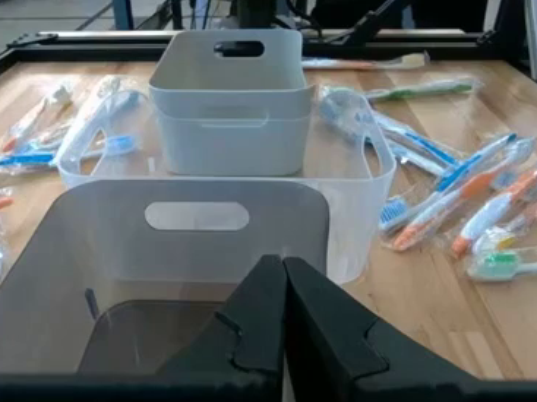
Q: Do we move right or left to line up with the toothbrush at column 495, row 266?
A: right
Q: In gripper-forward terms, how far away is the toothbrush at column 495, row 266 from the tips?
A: 18.6cm
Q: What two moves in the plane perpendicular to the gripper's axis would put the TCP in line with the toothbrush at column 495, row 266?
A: right: 15.9cm / down: 9.1cm
